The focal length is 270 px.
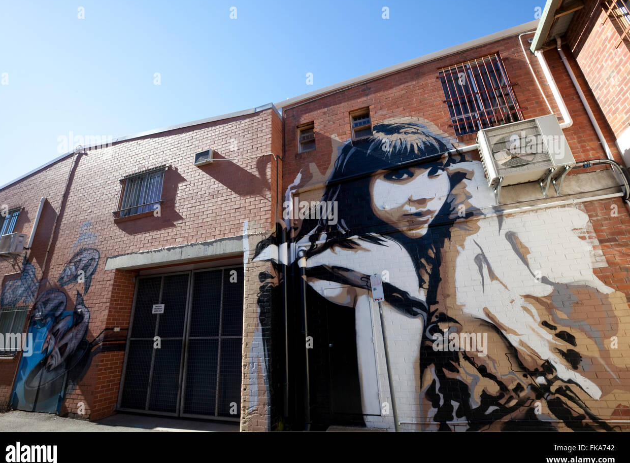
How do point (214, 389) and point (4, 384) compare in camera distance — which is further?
point (4, 384)

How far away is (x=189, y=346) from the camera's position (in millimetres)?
5941

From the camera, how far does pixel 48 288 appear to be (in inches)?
282

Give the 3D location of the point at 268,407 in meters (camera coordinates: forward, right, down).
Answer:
(4.52, -0.80, 2.98)

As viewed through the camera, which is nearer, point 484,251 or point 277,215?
point 484,251

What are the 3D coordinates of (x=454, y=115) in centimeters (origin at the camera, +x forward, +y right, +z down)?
(564, 286, -239)

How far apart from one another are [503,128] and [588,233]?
2143mm

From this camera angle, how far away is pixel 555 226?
4.52 meters

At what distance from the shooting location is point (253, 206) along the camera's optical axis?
5834 millimetres

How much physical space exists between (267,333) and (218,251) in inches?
79.2

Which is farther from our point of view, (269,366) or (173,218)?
(173,218)

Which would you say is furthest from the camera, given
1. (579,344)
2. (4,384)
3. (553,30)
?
(4,384)

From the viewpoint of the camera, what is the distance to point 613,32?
4.51m

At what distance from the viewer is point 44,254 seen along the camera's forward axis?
7667 millimetres

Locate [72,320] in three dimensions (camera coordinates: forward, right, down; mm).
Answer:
(6515, -5978, 2202)

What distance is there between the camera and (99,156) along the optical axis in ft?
27.4

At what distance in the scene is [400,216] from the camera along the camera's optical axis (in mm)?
5282

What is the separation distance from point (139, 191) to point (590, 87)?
33.4 ft

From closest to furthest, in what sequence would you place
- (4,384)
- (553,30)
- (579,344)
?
(579,344) < (553,30) < (4,384)

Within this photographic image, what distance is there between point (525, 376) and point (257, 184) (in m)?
5.80

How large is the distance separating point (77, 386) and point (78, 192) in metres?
5.50

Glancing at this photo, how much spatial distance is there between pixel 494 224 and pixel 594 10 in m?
4.06

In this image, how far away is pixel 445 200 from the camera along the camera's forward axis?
5.09 m
